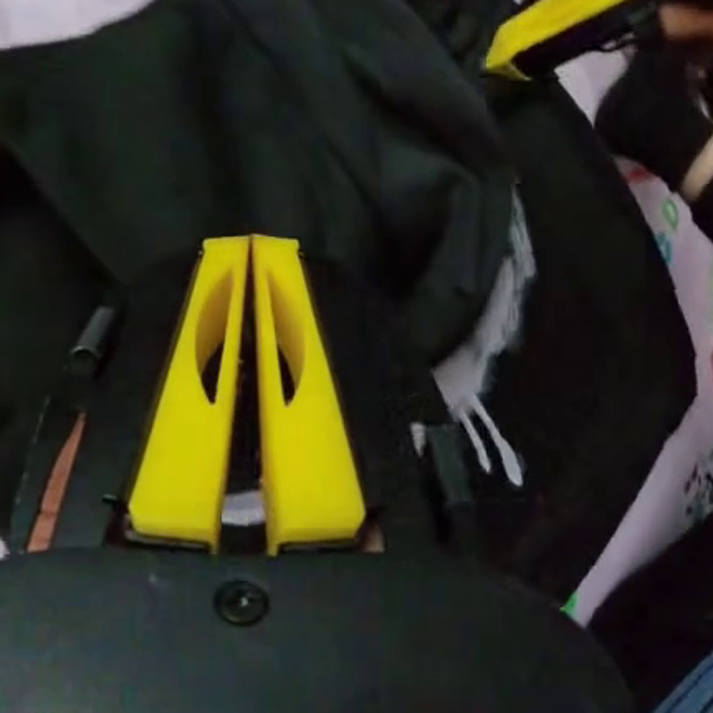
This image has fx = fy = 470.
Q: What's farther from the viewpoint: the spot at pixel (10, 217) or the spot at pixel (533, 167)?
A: The spot at pixel (533, 167)
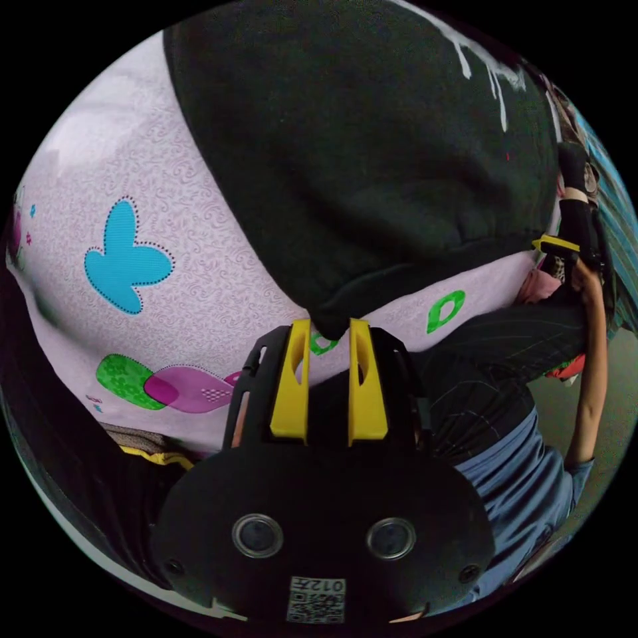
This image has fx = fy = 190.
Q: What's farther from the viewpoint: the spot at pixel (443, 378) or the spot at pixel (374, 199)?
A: The spot at pixel (443, 378)
